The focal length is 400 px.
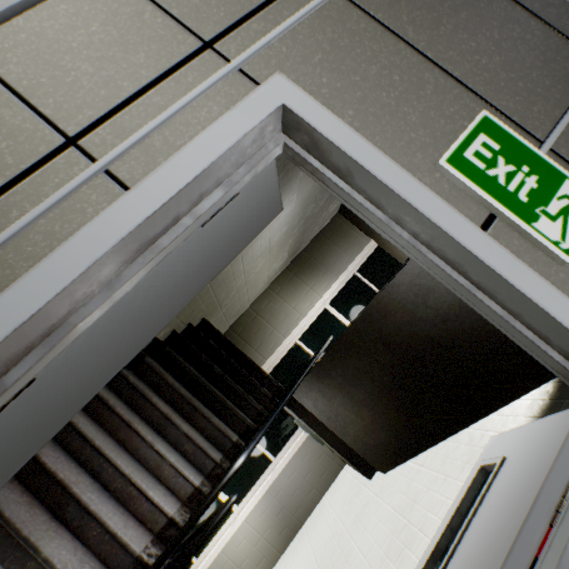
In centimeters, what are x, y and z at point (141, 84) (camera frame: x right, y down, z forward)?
(-40, -58, 118)

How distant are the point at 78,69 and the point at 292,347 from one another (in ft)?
21.2

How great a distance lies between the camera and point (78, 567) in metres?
2.41

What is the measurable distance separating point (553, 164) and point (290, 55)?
0.89m

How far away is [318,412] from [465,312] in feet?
8.18

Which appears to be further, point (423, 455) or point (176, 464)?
point (423, 455)

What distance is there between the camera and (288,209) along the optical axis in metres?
5.05

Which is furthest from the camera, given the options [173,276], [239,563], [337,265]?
[337,265]

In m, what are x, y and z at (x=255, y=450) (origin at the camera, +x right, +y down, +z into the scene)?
(-0.42, 2.75, 6.88)

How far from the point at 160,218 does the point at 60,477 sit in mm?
2333

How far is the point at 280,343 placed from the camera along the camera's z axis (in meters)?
7.20

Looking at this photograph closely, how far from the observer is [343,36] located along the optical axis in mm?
1280

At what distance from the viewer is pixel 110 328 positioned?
1.32 meters

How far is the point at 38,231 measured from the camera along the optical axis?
105cm

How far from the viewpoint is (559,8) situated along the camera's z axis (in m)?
1.39

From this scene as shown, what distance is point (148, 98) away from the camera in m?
1.17

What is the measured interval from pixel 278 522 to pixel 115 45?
22.4 ft

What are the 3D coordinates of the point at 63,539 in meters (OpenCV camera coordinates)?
(-1.24, 1.45, 2.52)

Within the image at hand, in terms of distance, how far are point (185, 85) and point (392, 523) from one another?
414 cm

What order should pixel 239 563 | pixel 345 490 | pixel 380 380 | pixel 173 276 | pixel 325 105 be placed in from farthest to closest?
pixel 239 563, pixel 345 490, pixel 380 380, pixel 173 276, pixel 325 105

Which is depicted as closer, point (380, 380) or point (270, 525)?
point (380, 380)

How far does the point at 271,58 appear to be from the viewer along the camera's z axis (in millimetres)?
1238

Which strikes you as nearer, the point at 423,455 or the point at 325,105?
the point at 325,105
